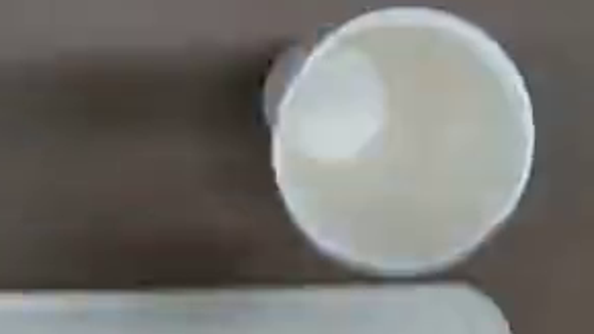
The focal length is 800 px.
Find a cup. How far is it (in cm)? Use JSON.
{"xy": [398, 115], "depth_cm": 31.6}
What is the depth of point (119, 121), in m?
0.327
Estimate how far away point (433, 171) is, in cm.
27.7
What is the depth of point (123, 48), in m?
0.323
